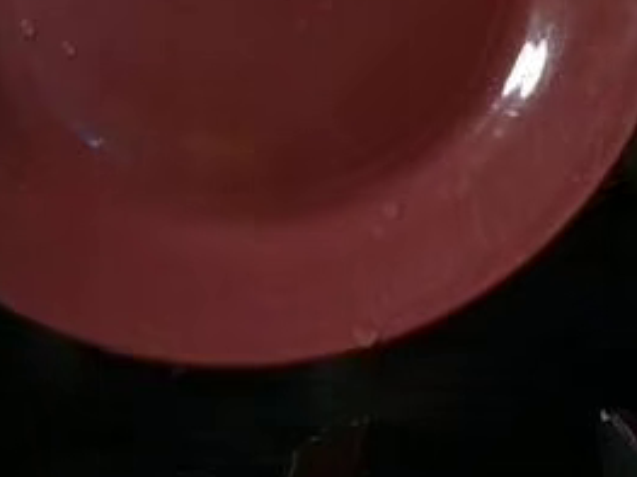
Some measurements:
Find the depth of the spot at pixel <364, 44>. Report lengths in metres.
0.26
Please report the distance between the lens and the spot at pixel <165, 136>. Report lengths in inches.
11
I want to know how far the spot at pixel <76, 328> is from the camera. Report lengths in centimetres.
26
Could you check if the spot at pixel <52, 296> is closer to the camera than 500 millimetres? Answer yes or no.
yes
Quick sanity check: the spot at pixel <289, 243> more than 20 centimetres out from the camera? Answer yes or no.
yes
